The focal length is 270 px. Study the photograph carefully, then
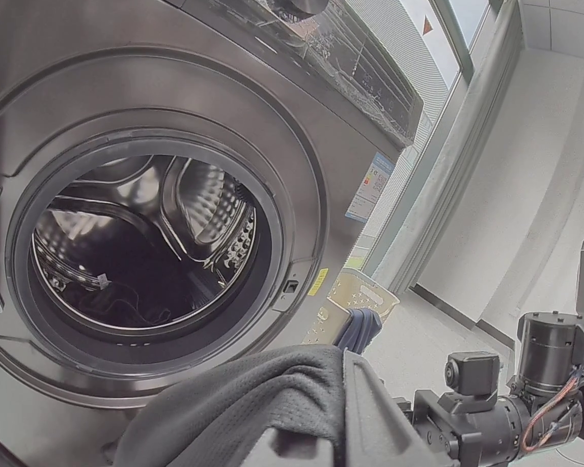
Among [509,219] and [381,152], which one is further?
[509,219]

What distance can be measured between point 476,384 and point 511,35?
2911mm

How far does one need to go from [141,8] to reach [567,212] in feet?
9.451

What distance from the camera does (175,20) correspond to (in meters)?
0.167

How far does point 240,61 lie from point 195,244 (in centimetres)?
49.4

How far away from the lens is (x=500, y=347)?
182.3cm

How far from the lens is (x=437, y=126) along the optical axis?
1.785 metres

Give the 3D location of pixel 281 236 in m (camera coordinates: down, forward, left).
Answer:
(0.004, 0.350, 0.014)

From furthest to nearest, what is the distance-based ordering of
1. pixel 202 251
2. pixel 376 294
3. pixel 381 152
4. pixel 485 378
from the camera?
pixel 376 294, pixel 202 251, pixel 381 152, pixel 485 378

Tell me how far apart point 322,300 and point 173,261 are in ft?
1.145

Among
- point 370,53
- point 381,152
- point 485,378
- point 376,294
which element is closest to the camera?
point 485,378

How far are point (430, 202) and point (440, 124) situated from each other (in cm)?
65.4

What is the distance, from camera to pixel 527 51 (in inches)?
64.38

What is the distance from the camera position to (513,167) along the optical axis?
71.30 inches

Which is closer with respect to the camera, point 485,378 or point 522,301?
point 485,378

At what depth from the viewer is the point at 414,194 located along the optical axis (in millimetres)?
1876

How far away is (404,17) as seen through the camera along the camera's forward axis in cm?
111.4

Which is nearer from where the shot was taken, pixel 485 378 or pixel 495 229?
pixel 485 378

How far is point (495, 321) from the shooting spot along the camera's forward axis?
197.0 cm

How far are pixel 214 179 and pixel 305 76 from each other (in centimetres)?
39.4

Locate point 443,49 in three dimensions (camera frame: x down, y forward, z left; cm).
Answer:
(-132.0, 142.7, -104.0)

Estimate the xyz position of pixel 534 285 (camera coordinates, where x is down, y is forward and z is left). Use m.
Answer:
(0.511, 1.760, -2.145)

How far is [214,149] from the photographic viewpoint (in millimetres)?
247
